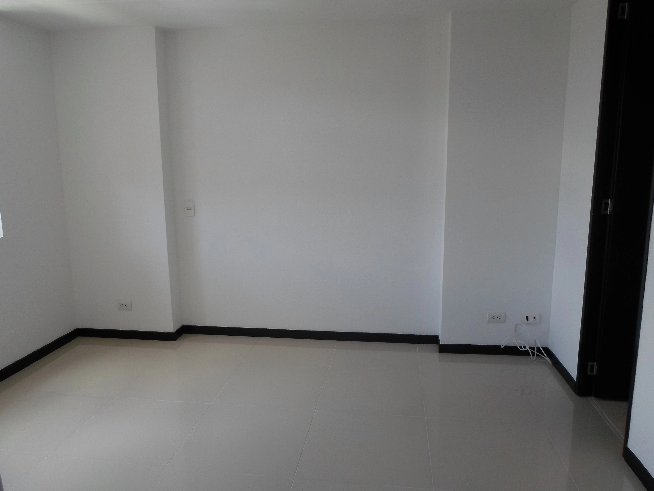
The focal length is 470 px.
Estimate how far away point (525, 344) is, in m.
3.177
